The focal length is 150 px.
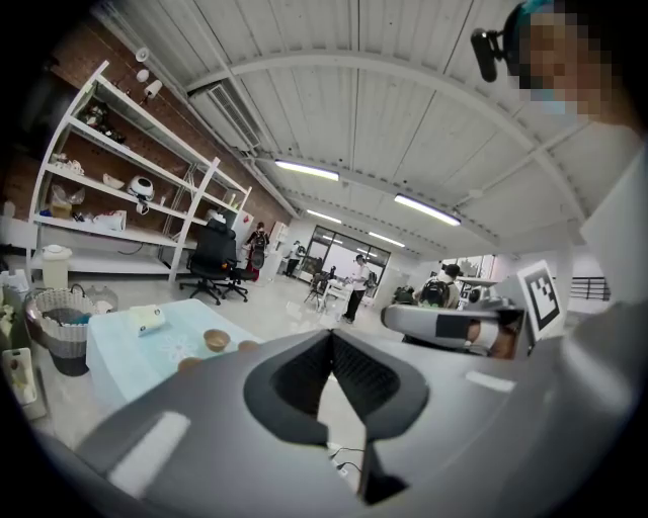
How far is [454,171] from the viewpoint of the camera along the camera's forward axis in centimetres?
154.9

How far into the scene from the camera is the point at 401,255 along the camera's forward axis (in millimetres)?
5194

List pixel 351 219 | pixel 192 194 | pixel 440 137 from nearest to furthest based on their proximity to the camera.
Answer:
1. pixel 440 137
2. pixel 192 194
3. pixel 351 219

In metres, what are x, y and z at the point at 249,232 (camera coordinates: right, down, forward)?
(-2.266, -0.758, 4.186)

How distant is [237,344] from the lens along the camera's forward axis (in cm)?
58.9

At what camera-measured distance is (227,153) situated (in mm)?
2416

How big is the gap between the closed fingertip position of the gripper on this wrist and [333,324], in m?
3.246

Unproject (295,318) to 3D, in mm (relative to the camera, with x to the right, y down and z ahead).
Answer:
(-569, 1096, 2628)

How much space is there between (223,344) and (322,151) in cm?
287.1

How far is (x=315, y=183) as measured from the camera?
369.1 cm

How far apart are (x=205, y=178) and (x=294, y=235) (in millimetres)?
3863

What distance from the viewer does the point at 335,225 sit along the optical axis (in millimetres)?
5343

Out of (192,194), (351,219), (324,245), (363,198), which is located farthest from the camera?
(324,245)

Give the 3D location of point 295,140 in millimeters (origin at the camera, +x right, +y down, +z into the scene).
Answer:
(-537, -2019, 2204)

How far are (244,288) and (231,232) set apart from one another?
3.550 feet

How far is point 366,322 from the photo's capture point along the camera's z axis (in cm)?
389.5

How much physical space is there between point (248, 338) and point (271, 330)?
4.750 ft

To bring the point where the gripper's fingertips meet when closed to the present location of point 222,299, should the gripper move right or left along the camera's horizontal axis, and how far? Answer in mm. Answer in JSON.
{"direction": "left", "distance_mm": 1626}

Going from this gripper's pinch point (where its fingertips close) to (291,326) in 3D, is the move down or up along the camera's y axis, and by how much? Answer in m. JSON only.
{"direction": "down", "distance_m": 1.043}

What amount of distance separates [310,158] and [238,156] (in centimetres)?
154.0

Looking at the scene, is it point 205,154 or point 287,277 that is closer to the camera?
point 205,154

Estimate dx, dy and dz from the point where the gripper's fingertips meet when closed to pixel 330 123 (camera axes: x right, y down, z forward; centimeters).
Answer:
(4.6, -185.7, 155.1)

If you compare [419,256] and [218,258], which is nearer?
[218,258]

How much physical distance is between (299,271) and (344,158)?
13.191ft

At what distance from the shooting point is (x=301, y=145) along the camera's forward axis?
230.2cm

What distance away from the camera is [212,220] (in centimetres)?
202.9

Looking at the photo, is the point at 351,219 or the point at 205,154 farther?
the point at 351,219
